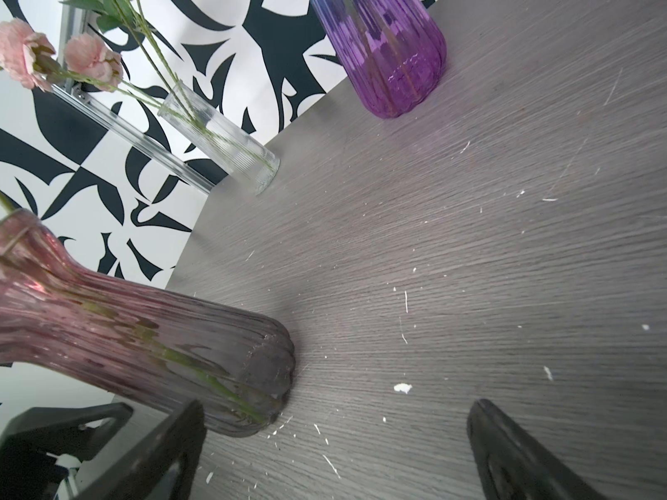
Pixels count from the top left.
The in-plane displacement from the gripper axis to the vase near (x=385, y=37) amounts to 5 centimetres right and 14 centimetres up.
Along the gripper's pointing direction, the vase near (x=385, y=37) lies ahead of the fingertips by 27 centimetres.
